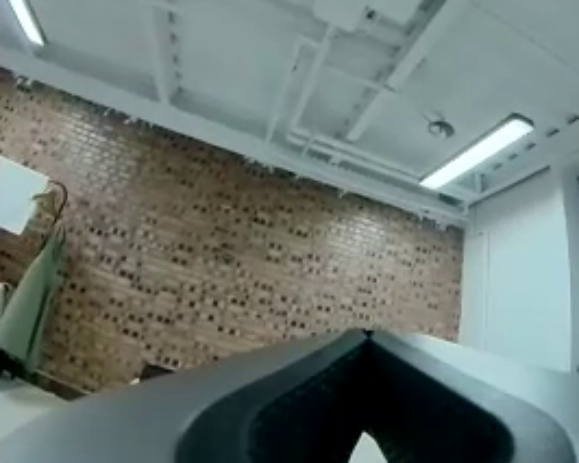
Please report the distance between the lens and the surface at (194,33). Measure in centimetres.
228.5

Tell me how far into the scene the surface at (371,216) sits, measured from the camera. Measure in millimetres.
3148

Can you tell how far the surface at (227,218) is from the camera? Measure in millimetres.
2888

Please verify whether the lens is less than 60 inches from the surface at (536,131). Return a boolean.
false

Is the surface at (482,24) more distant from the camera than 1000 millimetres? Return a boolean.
true

